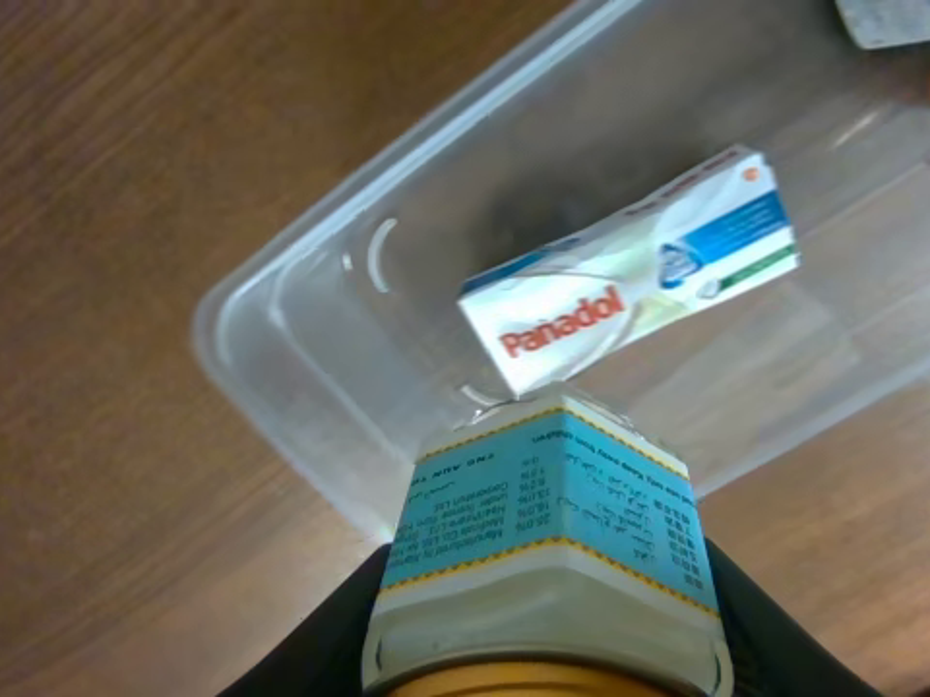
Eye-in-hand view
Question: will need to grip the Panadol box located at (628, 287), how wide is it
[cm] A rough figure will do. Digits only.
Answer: 5

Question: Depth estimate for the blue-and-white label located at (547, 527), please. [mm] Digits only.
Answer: 71

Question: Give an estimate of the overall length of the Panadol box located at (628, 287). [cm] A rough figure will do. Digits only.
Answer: 12

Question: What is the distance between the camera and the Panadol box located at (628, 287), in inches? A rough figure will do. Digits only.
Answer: 9

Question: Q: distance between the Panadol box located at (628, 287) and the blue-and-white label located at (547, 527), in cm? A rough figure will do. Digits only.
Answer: 17

